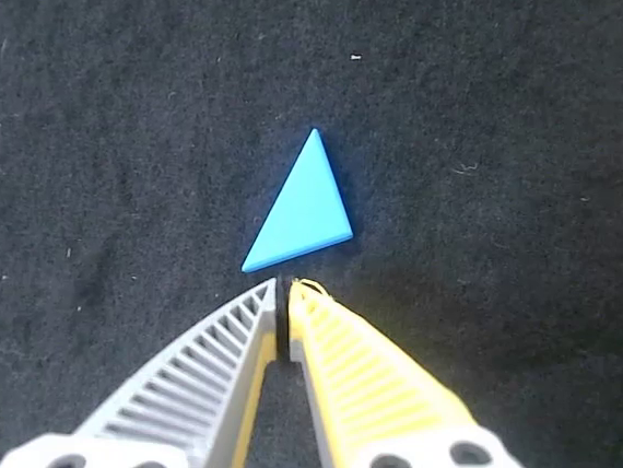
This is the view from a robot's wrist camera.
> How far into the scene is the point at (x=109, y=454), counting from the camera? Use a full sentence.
The point at (x=109, y=454) appears at a camera distance of 7.2 centimeters.
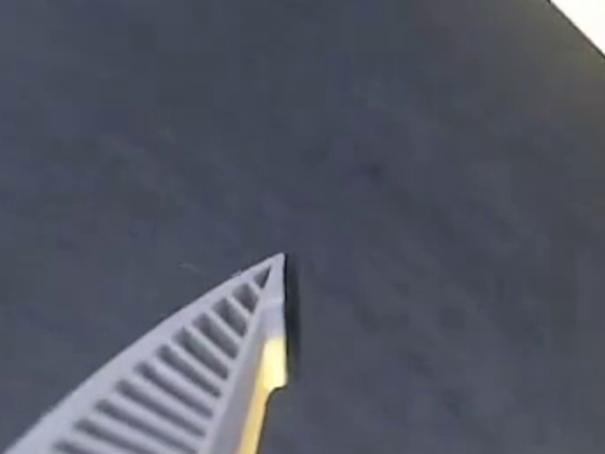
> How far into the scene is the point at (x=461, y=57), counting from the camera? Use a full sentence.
The point at (x=461, y=57) appears at a camera distance of 21.2 centimeters.
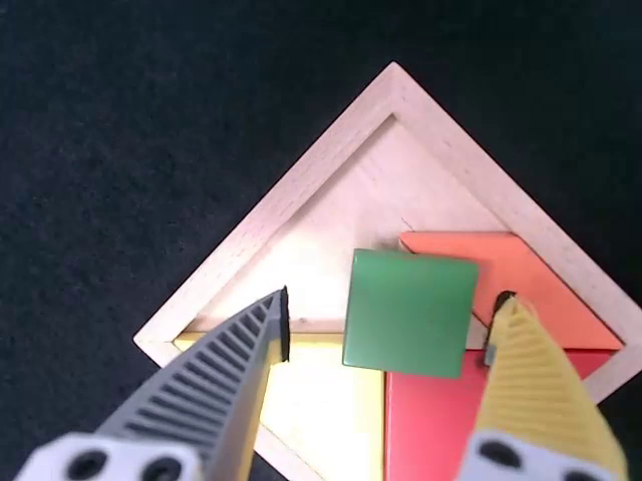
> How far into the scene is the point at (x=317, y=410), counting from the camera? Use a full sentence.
The point at (x=317, y=410) appears at a camera distance of 15.1 centimeters.
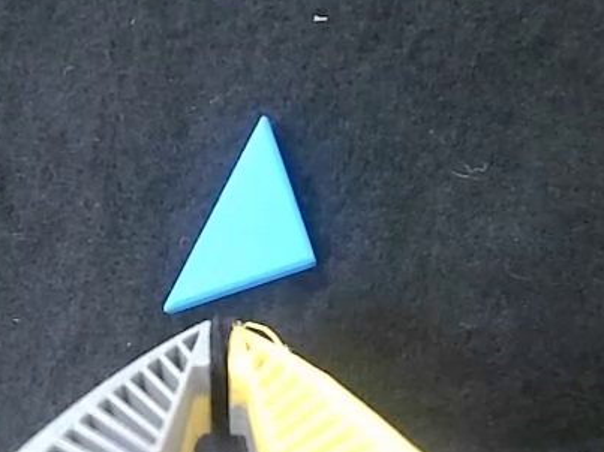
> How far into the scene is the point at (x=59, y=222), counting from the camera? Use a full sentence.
The point at (x=59, y=222) appears at a camera distance of 15.4 centimeters.
